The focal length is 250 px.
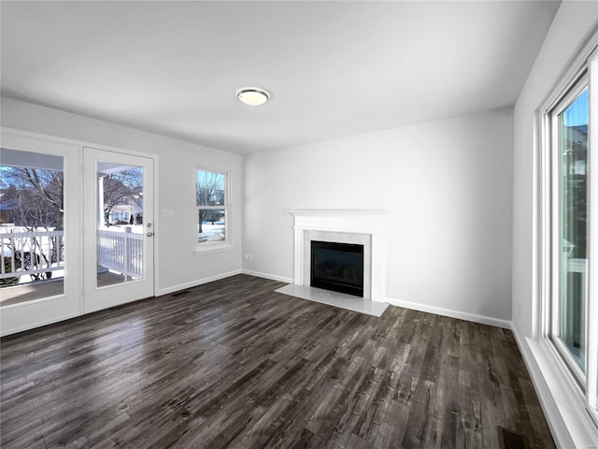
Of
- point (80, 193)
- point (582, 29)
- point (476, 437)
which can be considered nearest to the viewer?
point (582, 29)

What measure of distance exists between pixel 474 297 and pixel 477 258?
1.55 feet

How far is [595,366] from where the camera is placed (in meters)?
1.22

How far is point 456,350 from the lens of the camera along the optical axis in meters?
2.41

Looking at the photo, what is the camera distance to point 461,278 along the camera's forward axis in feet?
10.2

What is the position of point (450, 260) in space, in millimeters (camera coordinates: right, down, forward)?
(1892, 448, 3166)

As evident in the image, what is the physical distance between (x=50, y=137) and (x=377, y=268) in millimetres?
4369

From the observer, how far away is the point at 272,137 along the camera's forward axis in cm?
406

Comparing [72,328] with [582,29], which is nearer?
[582,29]

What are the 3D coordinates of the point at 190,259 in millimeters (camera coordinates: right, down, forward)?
(-1898, 611, 4430)

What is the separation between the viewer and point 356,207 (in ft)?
12.8

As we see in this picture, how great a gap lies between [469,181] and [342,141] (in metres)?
1.84

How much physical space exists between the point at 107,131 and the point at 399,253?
4.27 meters

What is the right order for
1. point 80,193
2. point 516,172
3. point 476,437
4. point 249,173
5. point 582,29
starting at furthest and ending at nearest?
point 249,173 → point 80,193 → point 516,172 → point 476,437 → point 582,29

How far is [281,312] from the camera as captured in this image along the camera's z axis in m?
3.29

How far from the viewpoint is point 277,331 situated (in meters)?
2.78

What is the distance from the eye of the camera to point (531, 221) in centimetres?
207

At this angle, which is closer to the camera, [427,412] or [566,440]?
[566,440]

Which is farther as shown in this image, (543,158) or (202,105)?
(202,105)

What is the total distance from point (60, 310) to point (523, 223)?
5053 millimetres

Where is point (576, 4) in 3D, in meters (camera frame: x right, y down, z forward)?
(1.37, -1.09, 1.26)

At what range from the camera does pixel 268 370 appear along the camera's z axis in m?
2.09

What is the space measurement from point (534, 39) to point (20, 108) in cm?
469
